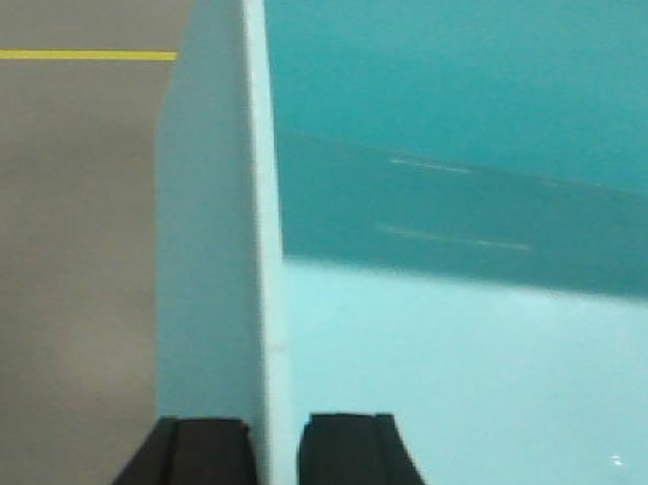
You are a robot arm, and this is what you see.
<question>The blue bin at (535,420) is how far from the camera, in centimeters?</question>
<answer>It's 25.2 centimeters away.</answer>
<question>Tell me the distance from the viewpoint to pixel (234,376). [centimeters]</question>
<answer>I'd estimate 13.8 centimeters.</answer>
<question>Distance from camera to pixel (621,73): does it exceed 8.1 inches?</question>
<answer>yes</answer>
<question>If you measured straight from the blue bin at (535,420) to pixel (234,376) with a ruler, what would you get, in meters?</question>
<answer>Just about 0.143 meters.</answer>
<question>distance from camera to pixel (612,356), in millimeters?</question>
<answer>279 millimeters.</answer>
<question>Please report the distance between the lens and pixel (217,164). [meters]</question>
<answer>I'd estimate 0.167 meters.</answer>
